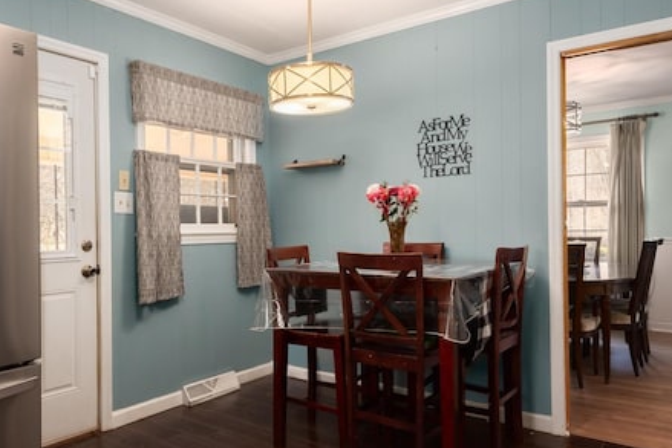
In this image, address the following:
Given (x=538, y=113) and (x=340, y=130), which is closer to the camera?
(x=538, y=113)

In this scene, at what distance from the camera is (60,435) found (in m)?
2.80

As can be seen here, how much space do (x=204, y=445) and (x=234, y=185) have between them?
6.35 ft

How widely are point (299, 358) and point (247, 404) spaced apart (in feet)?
2.58

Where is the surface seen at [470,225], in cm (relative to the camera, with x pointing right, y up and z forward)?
(86, -1, 346)

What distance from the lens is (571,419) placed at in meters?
3.31

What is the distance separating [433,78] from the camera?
3.60 metres

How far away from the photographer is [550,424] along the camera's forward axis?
10.3 feet

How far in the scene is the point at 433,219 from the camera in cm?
359

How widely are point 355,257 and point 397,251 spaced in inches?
26.0

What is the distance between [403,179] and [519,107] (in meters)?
0.87

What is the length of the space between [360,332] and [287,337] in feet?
1.70

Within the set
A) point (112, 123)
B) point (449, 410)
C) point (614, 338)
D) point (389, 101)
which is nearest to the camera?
point (449, 410)

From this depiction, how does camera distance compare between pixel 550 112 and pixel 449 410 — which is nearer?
pixel 449 410

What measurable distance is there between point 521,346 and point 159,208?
239 cm

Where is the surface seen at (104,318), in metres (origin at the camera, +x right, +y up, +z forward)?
(-1.40, -0.57, 3.03)

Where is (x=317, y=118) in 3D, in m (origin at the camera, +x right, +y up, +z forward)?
(-0.15, 0.82, 4.11)

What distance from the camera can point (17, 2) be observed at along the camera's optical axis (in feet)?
8.79

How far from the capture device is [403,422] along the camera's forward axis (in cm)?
241

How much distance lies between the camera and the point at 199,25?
3637mm

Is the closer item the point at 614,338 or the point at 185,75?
the point at 185,75

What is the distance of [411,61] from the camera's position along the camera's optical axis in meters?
3.69

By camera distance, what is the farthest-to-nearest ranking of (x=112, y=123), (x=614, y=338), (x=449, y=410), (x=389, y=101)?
(x=614, y=338), (x=389, y=101), (x=112, y=123), (x=449, y=410)
